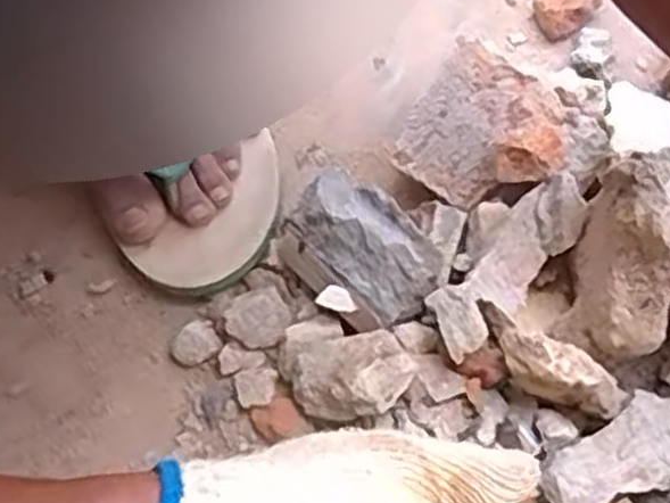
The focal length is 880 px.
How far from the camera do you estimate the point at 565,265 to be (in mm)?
512

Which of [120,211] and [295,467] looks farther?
[120,211]

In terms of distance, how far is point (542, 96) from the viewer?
0.53 metres

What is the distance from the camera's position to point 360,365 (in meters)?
0.46

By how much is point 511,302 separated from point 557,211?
0.204ft

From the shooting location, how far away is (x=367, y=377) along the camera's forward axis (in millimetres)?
460

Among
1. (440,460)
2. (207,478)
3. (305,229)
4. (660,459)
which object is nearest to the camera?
(207,478)

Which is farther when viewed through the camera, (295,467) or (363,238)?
(363,238)

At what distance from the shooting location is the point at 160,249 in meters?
0.53

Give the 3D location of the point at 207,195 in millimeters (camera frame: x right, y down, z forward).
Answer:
(-74, -33, 530)

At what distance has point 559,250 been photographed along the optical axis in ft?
1.61

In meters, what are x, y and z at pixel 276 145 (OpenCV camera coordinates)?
(-0.035, -0.066, 0.556)

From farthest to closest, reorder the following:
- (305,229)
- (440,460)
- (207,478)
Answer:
1. (305,229)
2. (440,460)
3. (207,478)

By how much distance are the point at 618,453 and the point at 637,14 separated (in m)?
0.22

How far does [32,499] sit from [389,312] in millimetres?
253

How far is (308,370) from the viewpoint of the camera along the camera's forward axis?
48.1cm

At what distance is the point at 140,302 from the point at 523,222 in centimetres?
23.1

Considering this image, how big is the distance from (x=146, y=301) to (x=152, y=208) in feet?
0.18

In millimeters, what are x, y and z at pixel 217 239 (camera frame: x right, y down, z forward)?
(-68, -7, 529)

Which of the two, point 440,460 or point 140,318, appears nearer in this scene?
point 440,460

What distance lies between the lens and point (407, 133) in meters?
0.53

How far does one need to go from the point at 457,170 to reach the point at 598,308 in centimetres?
12.9

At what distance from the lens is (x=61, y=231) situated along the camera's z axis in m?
0.55
